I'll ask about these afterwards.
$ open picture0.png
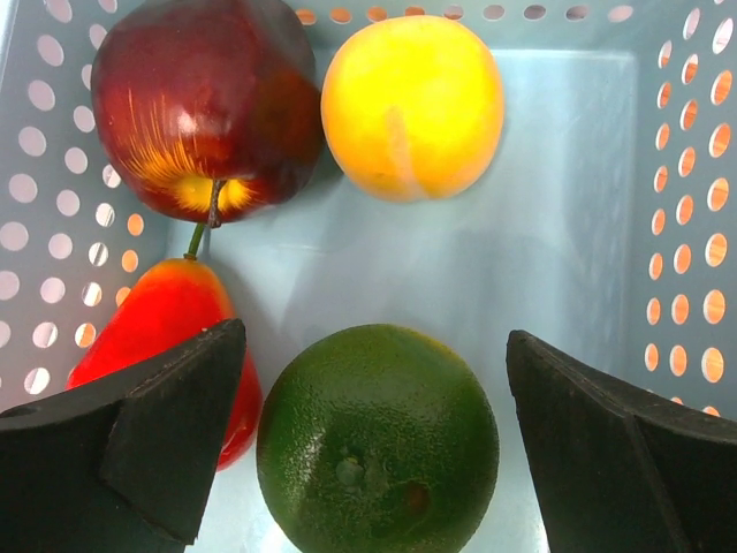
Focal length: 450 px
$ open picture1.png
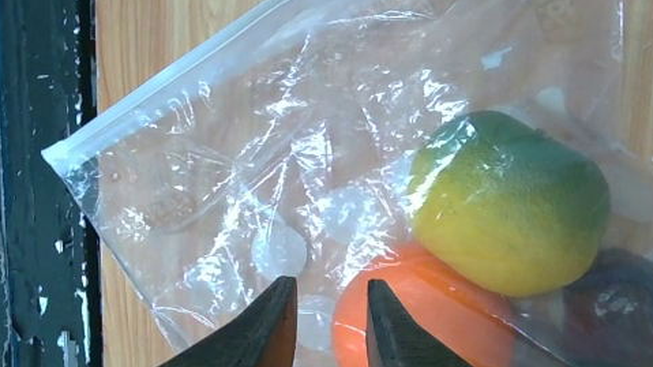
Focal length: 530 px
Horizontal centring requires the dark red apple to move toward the left.
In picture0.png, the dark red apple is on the left.
